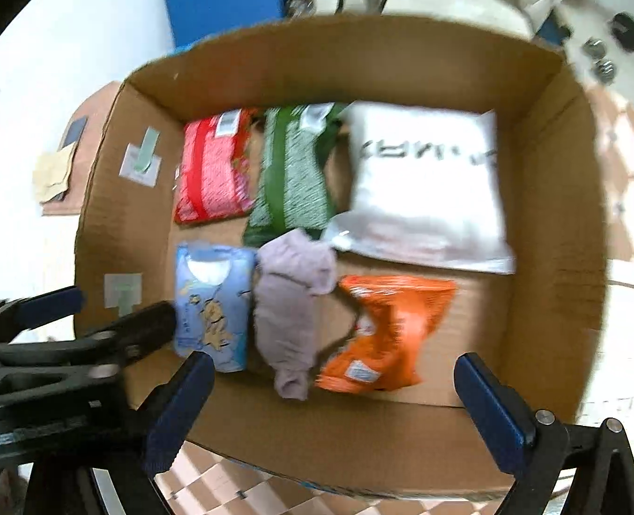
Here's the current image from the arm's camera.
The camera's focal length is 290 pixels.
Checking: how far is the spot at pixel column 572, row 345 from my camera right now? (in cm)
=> 10.5cm
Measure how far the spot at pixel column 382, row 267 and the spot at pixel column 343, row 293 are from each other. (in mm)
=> 34mm
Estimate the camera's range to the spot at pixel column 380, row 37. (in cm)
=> 13.6cm
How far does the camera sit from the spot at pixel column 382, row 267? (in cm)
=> 20.6cm
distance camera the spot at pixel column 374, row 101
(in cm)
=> 19.5cm
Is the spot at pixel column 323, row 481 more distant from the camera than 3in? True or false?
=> true
